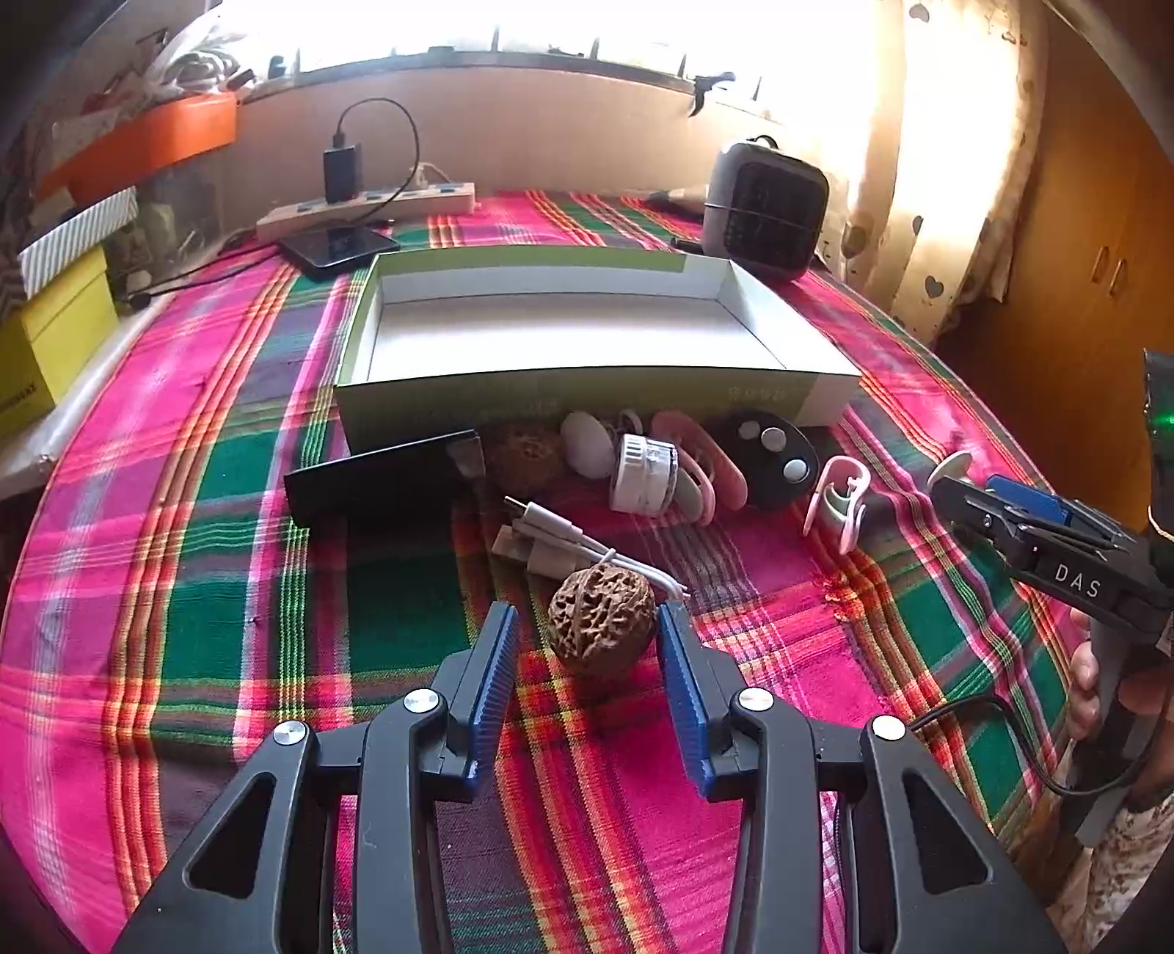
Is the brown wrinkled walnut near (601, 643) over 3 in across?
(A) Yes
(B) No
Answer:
B
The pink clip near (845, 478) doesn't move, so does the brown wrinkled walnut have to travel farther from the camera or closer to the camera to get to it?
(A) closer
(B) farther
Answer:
B
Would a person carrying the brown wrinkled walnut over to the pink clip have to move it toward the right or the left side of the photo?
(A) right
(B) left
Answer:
A
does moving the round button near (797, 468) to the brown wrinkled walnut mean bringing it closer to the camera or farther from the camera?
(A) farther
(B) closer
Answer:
B
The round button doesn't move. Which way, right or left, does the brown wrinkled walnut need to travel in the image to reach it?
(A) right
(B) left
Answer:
A
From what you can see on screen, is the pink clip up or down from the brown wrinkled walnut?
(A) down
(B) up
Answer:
B
